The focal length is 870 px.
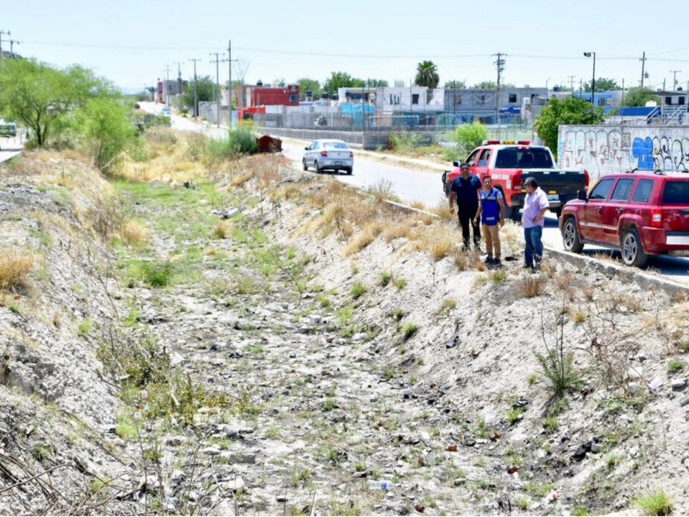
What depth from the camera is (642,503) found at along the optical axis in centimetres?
794

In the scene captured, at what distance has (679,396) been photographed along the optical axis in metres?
9.27

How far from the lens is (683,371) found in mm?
9662

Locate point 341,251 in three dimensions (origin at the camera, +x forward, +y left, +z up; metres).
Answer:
(22.06, 0.08, 0.19)

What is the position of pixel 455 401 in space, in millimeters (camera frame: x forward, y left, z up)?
(12320, -1573, -2017)

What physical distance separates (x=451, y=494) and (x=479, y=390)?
2955 mm

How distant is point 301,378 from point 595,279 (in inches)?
193

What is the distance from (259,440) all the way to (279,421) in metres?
0.81

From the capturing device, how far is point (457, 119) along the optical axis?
77996 millimetres

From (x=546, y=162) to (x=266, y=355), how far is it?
11.1 m

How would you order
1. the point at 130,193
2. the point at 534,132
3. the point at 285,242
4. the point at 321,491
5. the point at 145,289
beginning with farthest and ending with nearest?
the point at 534,132 → the point at 130,193 → the point at 285,242 → the point at 145,289 → the point at 321,491

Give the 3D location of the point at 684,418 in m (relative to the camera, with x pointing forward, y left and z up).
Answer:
(8.85, -3.45, -1.62)

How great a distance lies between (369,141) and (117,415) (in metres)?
57.5

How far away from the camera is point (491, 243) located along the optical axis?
51.4 feet

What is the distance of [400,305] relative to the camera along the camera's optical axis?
16640 mm

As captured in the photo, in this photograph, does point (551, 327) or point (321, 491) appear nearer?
point (321, 491)

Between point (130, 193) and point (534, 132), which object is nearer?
point (130, 193)

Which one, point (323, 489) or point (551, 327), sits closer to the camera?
point (323, 489)

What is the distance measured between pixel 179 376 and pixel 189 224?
19047 millimetres

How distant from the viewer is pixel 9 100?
5179 centimetres

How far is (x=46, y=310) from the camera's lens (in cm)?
1399

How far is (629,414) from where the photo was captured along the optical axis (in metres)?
9.54

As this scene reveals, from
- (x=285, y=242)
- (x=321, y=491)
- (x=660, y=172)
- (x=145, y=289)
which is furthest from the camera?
(x=285, y=242)
